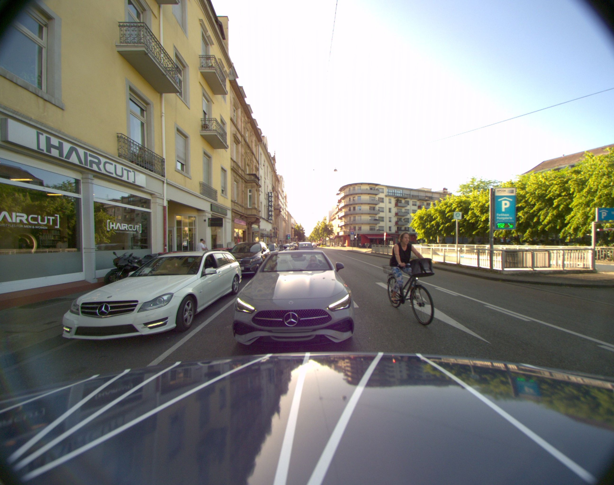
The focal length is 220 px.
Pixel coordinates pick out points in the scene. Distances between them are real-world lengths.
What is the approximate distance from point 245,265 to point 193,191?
662 cm

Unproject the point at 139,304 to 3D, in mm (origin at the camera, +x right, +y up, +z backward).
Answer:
(-2724, -953, -3474)

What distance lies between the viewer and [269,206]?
38.1m

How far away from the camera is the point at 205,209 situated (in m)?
14.2

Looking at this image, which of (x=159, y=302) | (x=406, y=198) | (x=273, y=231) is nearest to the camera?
(x=159, y=302)

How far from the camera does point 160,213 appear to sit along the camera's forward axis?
993 cm

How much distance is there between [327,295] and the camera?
10.8ft

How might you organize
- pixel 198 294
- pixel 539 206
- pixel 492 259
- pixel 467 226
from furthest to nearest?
pixel 467 226 → pixel 539 206 → pixel 492 259 → pixel 198 294

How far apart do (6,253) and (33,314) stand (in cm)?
680

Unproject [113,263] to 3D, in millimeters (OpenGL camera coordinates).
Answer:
(-6575, -615, -7287)

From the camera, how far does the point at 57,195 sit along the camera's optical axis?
5996 millimetres

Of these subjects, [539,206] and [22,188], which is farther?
[539,206]

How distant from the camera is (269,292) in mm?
3454

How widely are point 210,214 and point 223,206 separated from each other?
7.36ft

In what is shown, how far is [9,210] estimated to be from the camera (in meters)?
8.62

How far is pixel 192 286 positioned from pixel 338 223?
237ft

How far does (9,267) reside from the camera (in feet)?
16.6

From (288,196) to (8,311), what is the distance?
3042 inches

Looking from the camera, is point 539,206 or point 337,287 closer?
point 337,287

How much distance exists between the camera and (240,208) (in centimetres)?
2168

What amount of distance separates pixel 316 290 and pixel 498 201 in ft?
37.7

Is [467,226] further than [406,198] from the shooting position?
No

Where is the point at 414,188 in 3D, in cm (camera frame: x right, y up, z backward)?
(3347, 1772, -6771)
